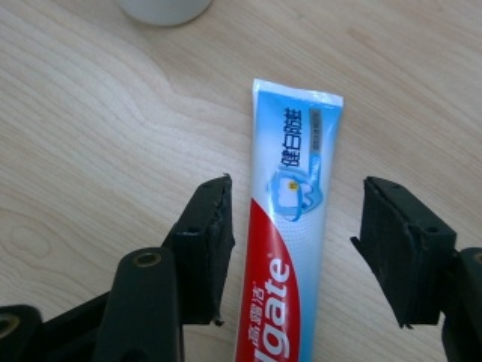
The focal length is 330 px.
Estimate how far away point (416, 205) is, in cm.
8.0
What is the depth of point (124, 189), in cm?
19.1
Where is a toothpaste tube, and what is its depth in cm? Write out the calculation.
Pixel: (295, 113)
Opposite edges: (250, 221), (322, 225)
Apparent size = √((322 - 250)² + (225 - 221)²) = 72 px
Actual size ≈ 3.9 cm
Distance = focal length × actual size / apparent size = 330 × 3.9 / 72 = 17.9 cm
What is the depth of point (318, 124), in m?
0.195
